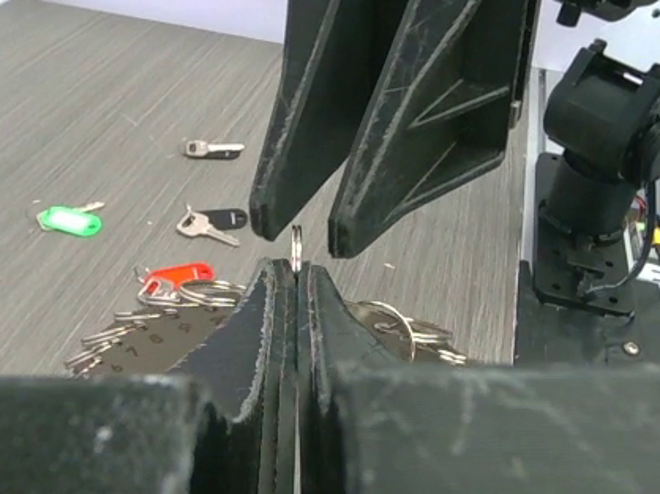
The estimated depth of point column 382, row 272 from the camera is 0.47 m.
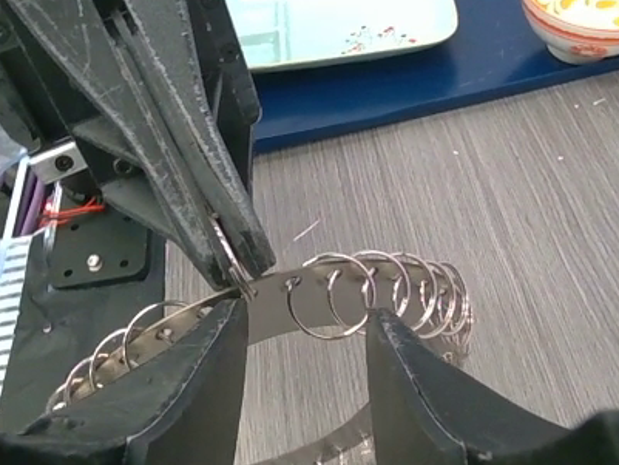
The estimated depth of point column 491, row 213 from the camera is 0.40 m.
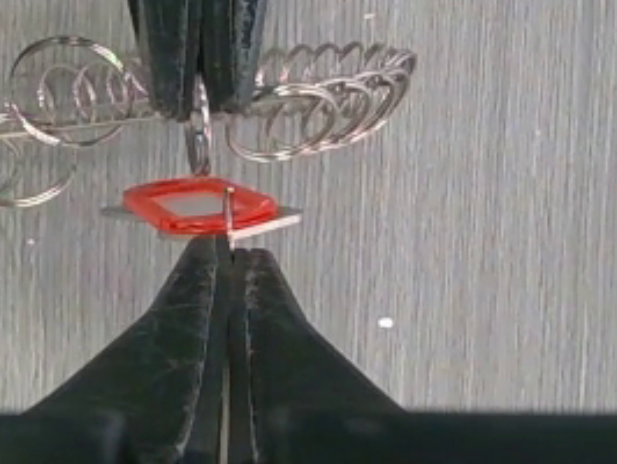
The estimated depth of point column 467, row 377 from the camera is 0.36 m.
